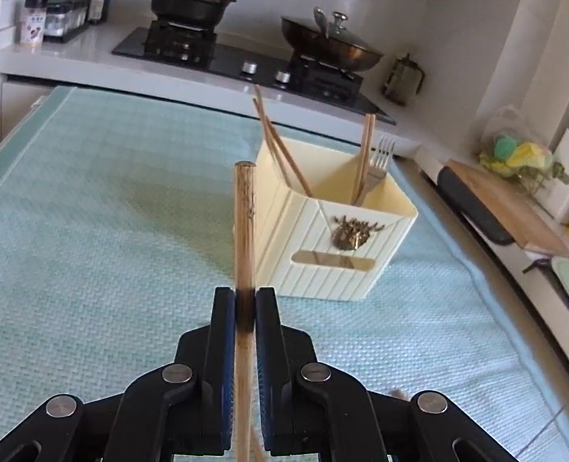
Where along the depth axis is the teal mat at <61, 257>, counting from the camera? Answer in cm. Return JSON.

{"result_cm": 32.2}

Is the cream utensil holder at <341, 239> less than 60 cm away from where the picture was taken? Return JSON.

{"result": true}

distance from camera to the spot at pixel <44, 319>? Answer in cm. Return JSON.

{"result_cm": 26.4}

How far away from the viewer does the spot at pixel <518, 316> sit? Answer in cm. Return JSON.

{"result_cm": 53.7}

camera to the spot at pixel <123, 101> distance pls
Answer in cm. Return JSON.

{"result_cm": 64.7}

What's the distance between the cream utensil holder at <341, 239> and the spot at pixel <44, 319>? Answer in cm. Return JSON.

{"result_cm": 28.0}

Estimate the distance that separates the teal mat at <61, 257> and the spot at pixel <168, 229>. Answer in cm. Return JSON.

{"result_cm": 13.2}

